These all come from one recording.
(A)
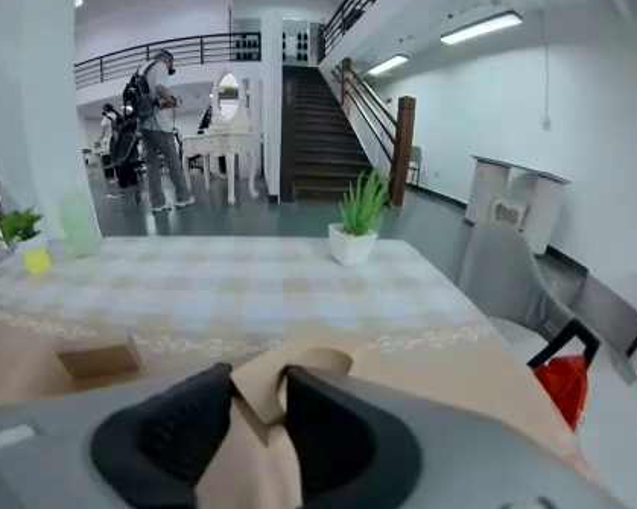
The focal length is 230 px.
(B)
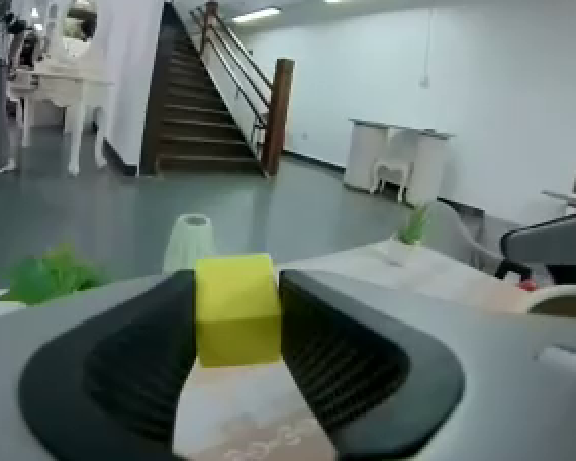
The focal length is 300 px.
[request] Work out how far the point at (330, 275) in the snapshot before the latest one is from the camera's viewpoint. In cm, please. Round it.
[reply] 30 cm, roughly.
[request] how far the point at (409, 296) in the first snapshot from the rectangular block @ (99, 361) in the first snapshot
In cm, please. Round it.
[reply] That's roughly 31 cm.
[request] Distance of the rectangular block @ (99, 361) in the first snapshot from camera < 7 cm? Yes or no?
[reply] no
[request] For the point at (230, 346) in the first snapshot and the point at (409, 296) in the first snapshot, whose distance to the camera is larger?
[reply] The point at (409, 296) in the first snapshot, it's more distant.
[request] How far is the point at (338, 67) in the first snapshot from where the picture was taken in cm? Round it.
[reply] 415 cm or so.
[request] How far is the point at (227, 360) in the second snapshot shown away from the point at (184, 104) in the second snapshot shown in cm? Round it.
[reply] approx 363 cm
